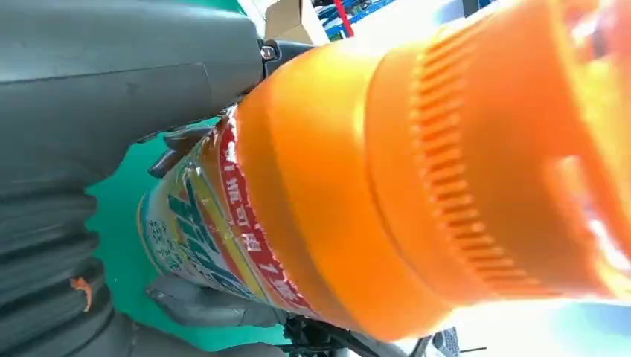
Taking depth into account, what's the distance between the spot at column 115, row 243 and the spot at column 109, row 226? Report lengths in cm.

1.7

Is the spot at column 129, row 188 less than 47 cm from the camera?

Yes

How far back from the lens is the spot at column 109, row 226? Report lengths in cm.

29.5

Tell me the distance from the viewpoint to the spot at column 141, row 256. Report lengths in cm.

31.1

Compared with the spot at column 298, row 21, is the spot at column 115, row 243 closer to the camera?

Yes

